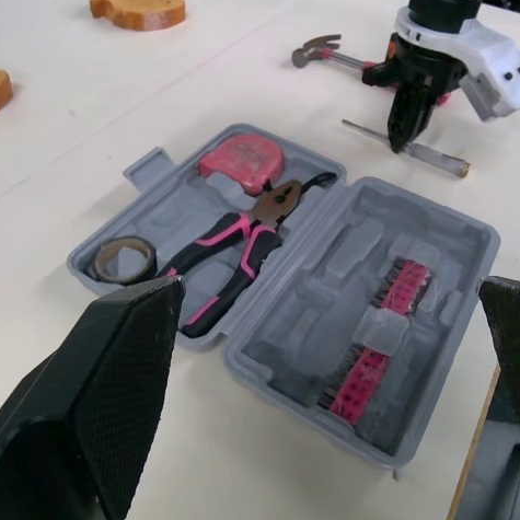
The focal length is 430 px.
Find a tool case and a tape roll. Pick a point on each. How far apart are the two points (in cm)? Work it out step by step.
Tool case: at (295, 324), depth ≈ 27.8 cm
Tape roll: at (110, 250), depth ≈ 30.6 cm
Offset across the image ≈ 14.2 cm
Depth offset = 30.6 − 27.8 = 2.8 cm
Distance = √(offset across the image² + depth offset²) = √(14.2² + 2.8²) = 14.5 cm
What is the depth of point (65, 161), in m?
0.378
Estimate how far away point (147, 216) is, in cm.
33.1
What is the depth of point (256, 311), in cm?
27.4
